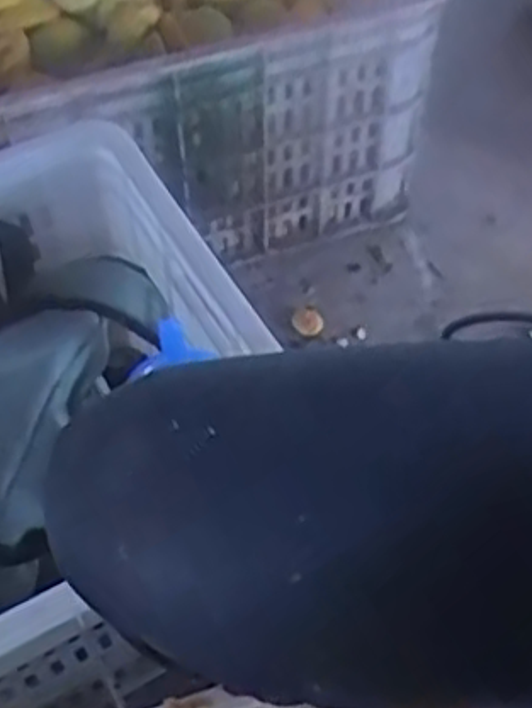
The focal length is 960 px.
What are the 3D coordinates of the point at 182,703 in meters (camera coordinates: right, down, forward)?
(-0.042, 0.178, 0.484)

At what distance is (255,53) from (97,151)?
0.15 m

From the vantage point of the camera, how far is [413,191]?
3.467ft

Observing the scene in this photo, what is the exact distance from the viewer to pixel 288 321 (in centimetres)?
97.7

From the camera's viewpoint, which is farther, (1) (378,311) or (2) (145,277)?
(1) (378,311)

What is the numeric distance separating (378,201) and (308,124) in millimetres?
158

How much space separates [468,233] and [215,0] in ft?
1.18

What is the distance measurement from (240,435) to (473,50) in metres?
1.11

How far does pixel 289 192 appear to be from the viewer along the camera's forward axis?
3.198 ft

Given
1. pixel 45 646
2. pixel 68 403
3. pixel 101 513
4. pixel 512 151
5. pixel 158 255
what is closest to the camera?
pixel 101 513

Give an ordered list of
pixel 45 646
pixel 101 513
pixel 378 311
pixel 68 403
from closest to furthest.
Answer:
pixel 101 513 → pixel 45 646 → pixel 68 403 → pixel 378 311

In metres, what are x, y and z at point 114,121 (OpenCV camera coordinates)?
(-0.125, -0.192, 0.796)

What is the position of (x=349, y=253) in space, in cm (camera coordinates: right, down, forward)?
(8.9, -10.7, 103.9)

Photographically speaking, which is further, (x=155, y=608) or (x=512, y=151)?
(x=512, y=151)

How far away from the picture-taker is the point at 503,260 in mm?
1026

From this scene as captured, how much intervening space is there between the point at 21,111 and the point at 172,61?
5.13 inches

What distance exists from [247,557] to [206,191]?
0.63 m

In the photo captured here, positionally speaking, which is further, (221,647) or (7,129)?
(7,129)

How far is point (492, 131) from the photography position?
119.1 cm

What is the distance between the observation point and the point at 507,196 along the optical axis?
1.10 m

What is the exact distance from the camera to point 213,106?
33.14 inches

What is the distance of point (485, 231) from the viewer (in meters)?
1.05

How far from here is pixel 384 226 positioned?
3.443ft
